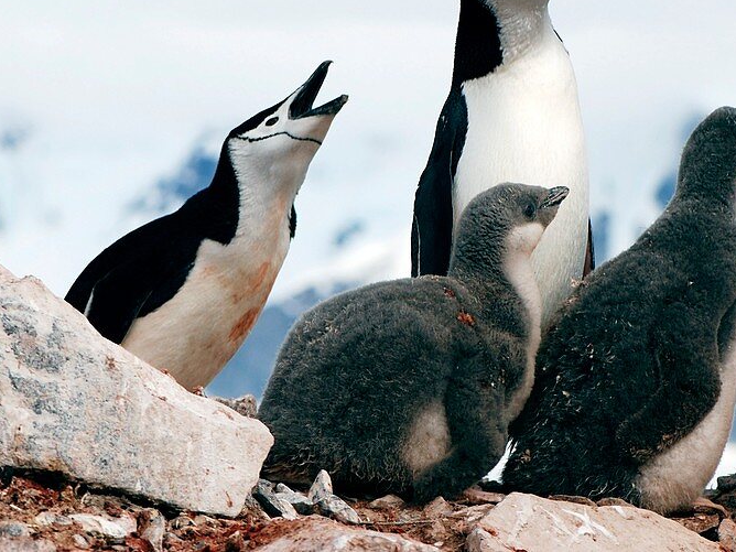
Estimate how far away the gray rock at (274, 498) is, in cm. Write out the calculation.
Opposite edges: (260, 480), (292, 519)
Real size ~ 15.3 cm
Size in the image = sqrt((292 - 260)**2 + (519 - 480)**2) = 50 px
Focal length ~ 2750 px
Distance = focal length * real size / size in the image = 2750 * 15.3 / 50 = 841.5 cm
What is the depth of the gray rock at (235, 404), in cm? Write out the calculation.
Opposite edges: (209, 398), (254, 396)
Real size ~ 16.1 cm
Size in the image = sqrt((254 - 209)**2 + (398 - 396)**2) = 45 px
Distance = focal length * real size / size in the image = 2750 * 16.1 / 45 = 983.9 cm
